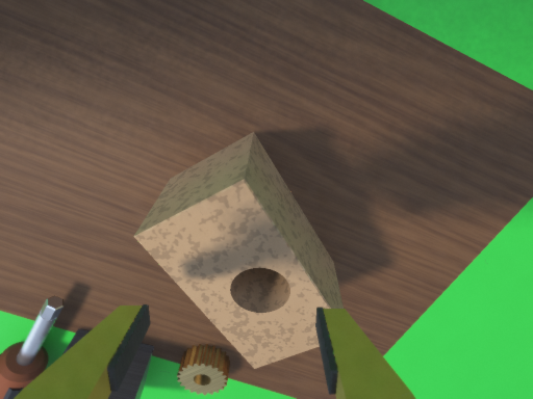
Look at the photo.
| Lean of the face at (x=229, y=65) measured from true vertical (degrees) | 90 |
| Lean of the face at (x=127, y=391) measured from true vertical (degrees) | 0 |
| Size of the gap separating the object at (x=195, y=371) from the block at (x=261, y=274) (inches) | 2.1 |
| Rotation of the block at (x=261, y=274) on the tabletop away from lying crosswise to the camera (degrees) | 60 |
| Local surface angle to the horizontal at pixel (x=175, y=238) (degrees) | 0 |
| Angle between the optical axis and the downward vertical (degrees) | 29 |
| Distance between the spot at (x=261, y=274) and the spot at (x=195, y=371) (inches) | 3.8 |
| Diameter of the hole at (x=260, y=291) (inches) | 0.9 |
